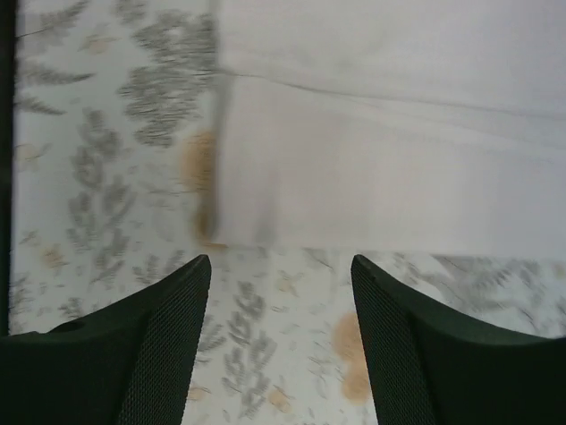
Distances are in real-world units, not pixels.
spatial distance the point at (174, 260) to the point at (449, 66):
252 mm.
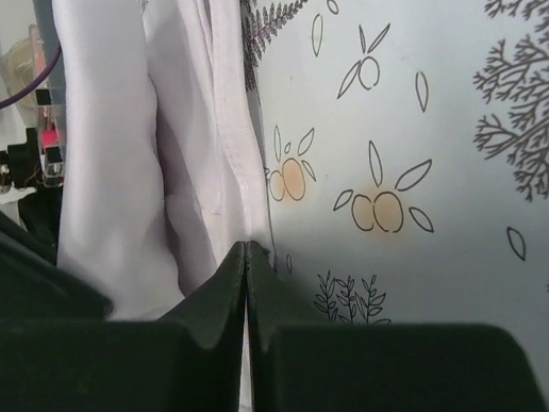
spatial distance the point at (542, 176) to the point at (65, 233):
131 mm.
